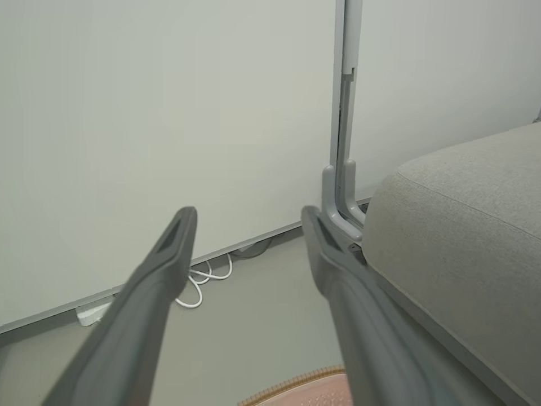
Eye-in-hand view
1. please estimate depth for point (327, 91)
27.9 in
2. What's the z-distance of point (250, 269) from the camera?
32.1 in
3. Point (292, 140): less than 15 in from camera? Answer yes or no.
No
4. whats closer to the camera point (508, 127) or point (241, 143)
Point (241, 143)
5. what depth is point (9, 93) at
16.9 in
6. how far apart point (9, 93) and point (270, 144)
20.8 in
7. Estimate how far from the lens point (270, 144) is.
27.6 in
